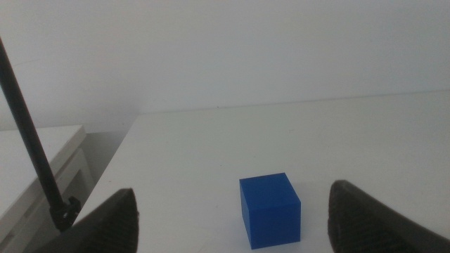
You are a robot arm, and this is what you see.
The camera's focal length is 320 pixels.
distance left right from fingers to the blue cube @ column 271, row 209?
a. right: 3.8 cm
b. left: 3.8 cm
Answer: a
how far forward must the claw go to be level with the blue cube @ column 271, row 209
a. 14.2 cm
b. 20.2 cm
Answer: a
